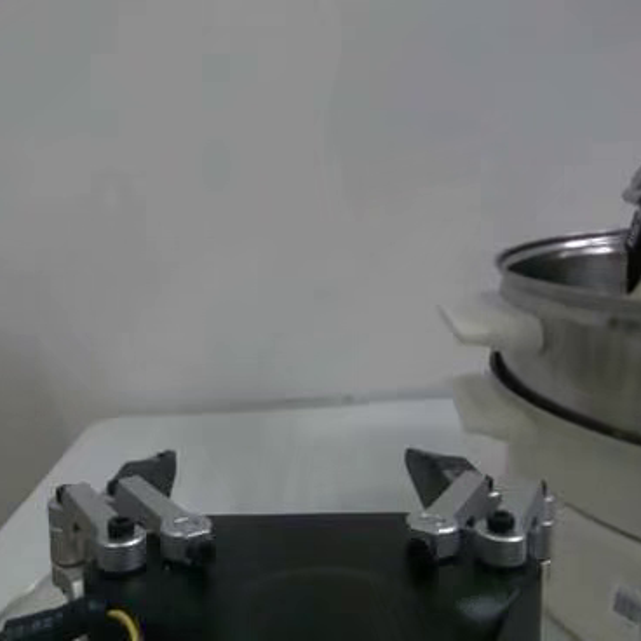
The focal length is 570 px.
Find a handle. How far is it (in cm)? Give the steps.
Position in the image: (488, 323)
Opposite edges: (445, 322), (539, 322)
Size in the image = 539 - 445 = 94 px
Actual size ≈ 5.3 cm
Depth = focal length × actual size / size in the image = 570 × 5.3 / 94 = 32.1 cm
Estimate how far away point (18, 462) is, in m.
0.804
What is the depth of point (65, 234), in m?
0.721
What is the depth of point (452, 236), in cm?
68.0
